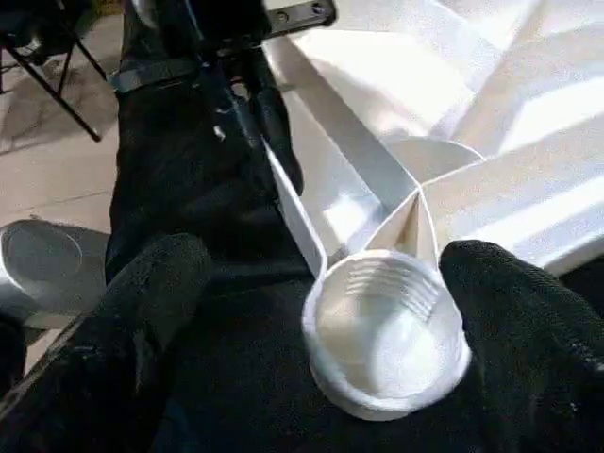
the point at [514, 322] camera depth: 3 inches.
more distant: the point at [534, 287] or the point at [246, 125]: The point at [246, 125].
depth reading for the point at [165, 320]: 3 inches.
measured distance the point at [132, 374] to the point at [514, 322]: 3 inches.
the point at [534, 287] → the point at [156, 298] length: 3 inches.
